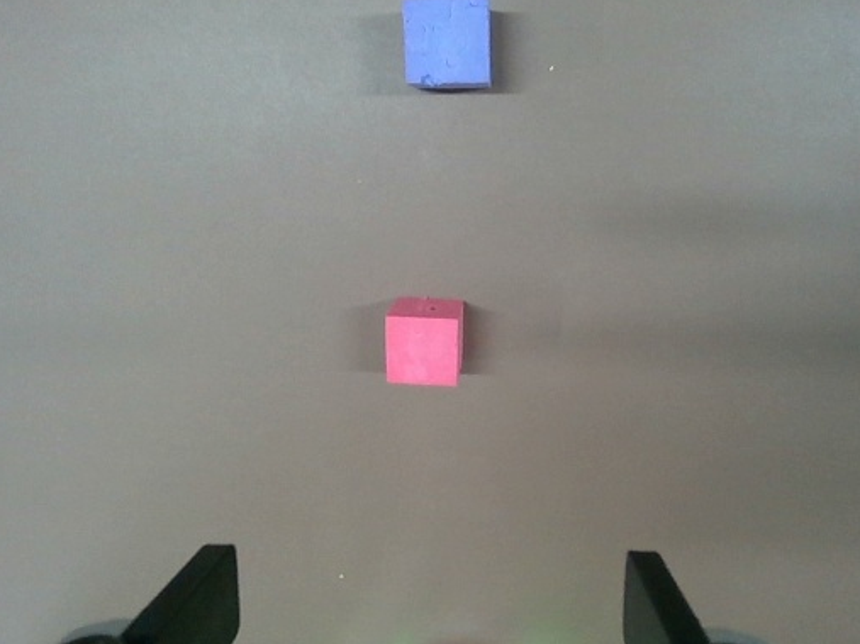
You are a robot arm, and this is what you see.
Keeping the gripper fixed, which way in the image must the pinkish-red block at <424, 327> be moved to line up with it: left or right? right
In camera terms, the target is the pinkish-red block at <424, 327>: what left/right, up/down and forward/back move should the purple block at <446, 27> make to get there? (in centimeters) Positive means right and up and forward. (-2.1, -21.3, 7.0)
